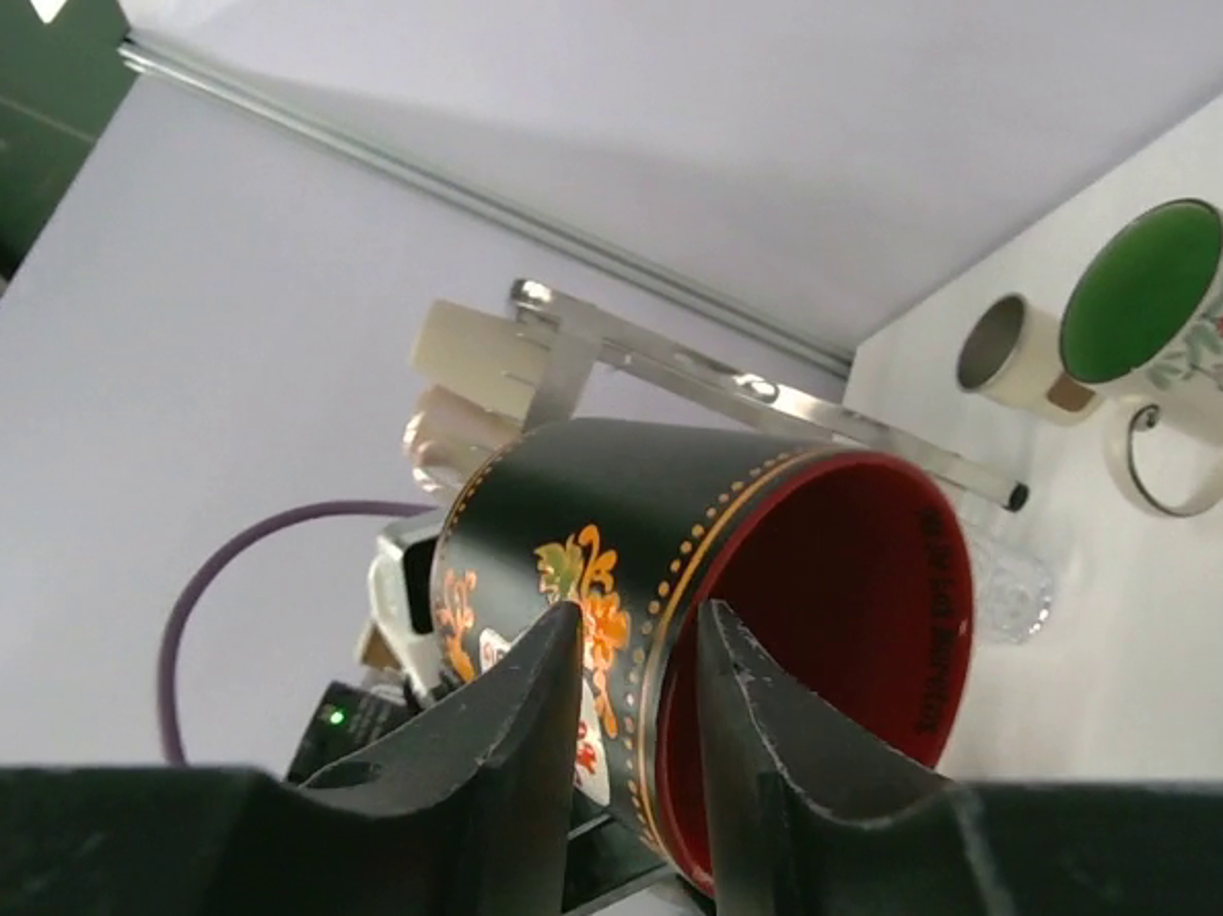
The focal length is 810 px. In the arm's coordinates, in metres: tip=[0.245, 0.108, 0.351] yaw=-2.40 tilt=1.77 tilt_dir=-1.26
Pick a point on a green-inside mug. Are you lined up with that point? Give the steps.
Green-inside mug: pixel (1156, 313)
Where the gripper would land if lowered straight down: (651, 615)
Gap right in the picture ≈ 0.126 m
Gap up in the picture ≈ 0.317 m
Picture right, in the arm's axes = (cos(yaw), sin(yaw)) = (cos(-2.40), sin(-2.40)) = (-0.737, -0.675)
Picture up, in the arm's axes = (-sin(yaw), cos(yaw)) = (0.675, -0.737)
Move = gap right × picture right + gap up × picture up = 0.126 × (-0.737, -0.675) + 0.317 × (0.675, -0.737) = (0.121, -0.319) m
Target = tip + move = (0.245, 0.108) + (0.121, -0.319) = (0.366, -0.211) m
Length of the move = √(0.121² + (-0.319)²) = 0.341 m
Lined up (within 0.02 m)? 0.341 ≥ 0.02, so no
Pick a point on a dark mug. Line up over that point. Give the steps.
Dark mug: pixel (830, 544)
Where the gripper would land if lowered straight down: (651, 615)
Gap right in the picture ≈ 0.010 m
Gap up in the picture ≈ 0.055 m
Picture right, in the arm's axes = (cos(yaw), sin(yaw)) = (cos(-2.40), sin(-2.40)) = (-0.737, -0.675)
Picture up, in the arm's axes = (-sin(yaw), cos(yaw)) = (0.675, -0.737)
Move = gap right × picture right + gap up × picture up = 0.010 × (-0.737, -0.675) + 0.055 × (0.675, -0.737) = (0.030, -0.047) m
Target = tip + move = (0.245, 0.108) + (0.030, -0.047) = (0.275, 0.061) m
Length of the move = √(0.030² + (-0.047)²) = 0.056 m
Lined up before the move (within 0.02 m)? 0.056 ≥ 0.02, so no
